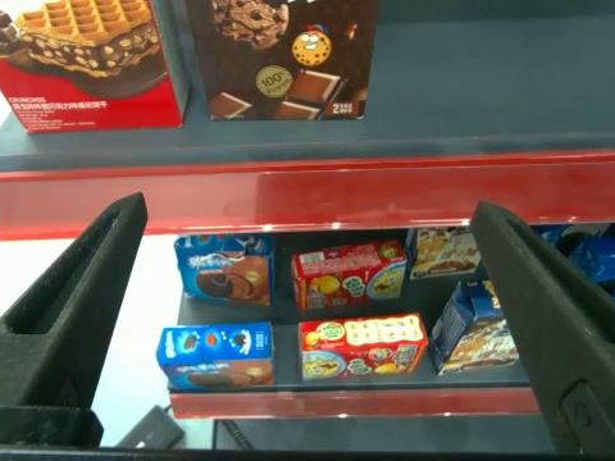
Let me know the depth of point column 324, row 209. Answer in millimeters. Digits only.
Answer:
234
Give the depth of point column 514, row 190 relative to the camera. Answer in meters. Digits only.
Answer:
0.232
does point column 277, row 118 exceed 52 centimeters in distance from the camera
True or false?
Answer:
false
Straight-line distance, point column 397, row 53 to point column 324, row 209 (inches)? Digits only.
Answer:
5.0
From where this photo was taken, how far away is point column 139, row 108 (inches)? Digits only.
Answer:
8.8
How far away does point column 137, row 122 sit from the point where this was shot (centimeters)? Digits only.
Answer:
23.1
